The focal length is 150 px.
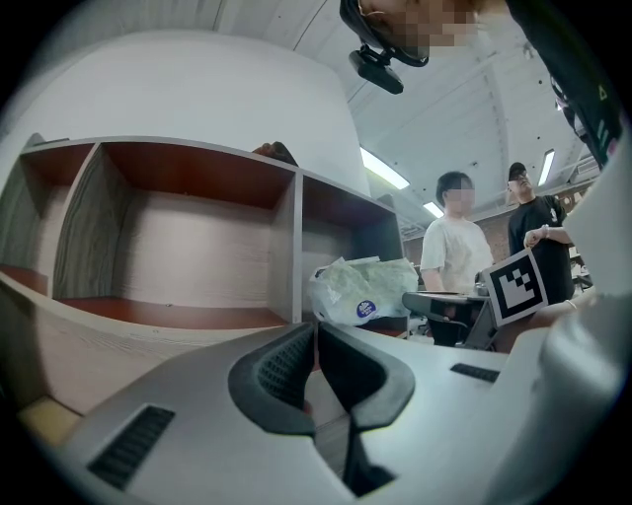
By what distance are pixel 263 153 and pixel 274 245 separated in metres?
0.15

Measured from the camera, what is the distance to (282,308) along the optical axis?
194mm

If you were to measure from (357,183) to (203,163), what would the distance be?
1.593 feet

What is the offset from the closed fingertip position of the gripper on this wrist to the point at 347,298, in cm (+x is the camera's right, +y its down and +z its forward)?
(3.1, 0.8, 7.7)

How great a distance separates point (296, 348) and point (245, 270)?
0.728 feet

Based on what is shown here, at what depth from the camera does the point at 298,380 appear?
0.259 ft

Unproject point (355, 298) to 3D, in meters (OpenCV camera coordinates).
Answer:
(0.051, 0.062, 0.187)

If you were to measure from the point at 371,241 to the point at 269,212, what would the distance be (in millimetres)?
270

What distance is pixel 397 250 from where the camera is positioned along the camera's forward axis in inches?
12.45

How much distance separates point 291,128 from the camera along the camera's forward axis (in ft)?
1.33

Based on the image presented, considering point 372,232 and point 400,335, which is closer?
point 400,335

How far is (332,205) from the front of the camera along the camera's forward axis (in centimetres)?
30.3

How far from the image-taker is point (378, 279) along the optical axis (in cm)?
21.7

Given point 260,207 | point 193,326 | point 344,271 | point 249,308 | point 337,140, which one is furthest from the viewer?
point 337,140

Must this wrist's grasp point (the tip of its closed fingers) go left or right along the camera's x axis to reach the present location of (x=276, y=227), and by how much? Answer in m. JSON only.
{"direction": "left", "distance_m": 0.079}

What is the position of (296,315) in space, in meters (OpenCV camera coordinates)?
(-0.023, 0.074, 0.164)

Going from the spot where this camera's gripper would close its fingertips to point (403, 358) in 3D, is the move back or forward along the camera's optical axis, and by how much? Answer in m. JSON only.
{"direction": "back", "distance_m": 0.056}

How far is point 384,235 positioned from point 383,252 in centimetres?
4.5

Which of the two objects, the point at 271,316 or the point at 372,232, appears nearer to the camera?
the point at 271,316

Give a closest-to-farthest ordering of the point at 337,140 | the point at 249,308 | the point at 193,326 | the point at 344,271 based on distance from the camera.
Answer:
the point at 193,326, the point at 344,271, the point at 249,308, the point at 337,140

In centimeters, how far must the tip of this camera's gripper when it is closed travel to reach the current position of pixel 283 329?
3.6

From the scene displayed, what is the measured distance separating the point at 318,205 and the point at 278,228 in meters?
0.10

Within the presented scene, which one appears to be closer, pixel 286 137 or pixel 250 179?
pixel 250 179

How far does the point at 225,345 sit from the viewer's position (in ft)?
0.21

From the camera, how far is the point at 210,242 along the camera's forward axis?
24.0 cm

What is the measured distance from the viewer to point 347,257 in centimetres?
40.2

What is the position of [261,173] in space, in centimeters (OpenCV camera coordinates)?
(-8.3, -11.7, 20.0)
